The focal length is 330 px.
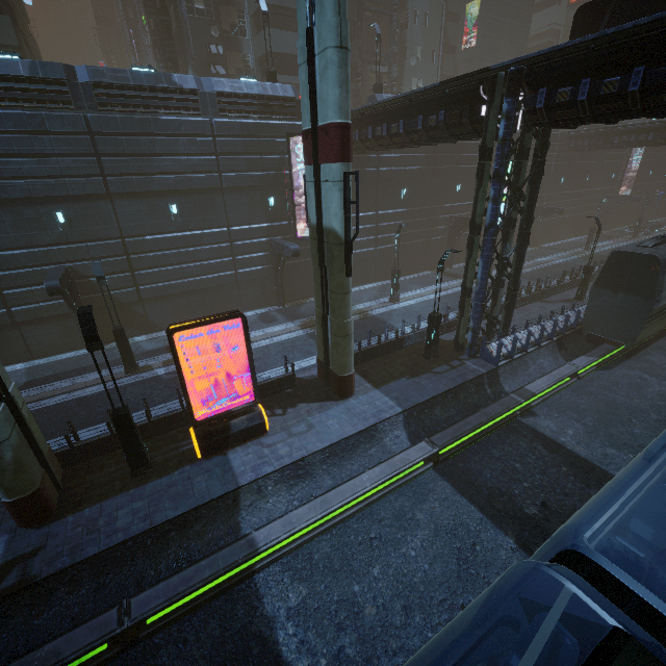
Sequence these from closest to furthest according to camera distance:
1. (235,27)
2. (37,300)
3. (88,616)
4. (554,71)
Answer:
(88,616)
(554,71)
(37,300)
(235,27)

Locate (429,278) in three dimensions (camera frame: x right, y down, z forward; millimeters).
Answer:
(8722, -4950, 30172)

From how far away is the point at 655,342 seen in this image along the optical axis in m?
20.1

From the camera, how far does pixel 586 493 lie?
11.1m

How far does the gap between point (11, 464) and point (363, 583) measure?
9.75 metres

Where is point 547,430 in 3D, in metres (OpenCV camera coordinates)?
(8.91, 4.03, 13.80)

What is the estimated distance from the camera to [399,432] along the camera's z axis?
1333cm

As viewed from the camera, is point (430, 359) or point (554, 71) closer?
point (554, 71)

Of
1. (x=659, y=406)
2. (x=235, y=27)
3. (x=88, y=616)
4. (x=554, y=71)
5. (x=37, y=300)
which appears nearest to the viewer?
(x=88, y=616)

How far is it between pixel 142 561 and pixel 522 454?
13097 mm

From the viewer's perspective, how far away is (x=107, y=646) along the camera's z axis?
7.71 meters

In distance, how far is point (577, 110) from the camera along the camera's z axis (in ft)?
36.2

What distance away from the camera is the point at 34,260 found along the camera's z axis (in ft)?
56.3

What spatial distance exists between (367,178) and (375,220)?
10.5 feet

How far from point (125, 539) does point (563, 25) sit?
86773mm

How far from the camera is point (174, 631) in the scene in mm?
8109

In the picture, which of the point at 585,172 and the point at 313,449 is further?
the point at 585,172

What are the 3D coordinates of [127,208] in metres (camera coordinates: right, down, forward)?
(-11.46, -6.93, 18.56)

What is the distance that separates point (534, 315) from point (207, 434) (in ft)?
68.2

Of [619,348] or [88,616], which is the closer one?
[88,616]

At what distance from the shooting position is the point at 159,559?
9289mm

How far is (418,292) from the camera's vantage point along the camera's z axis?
2675 centimetres

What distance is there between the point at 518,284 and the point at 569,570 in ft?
49.6
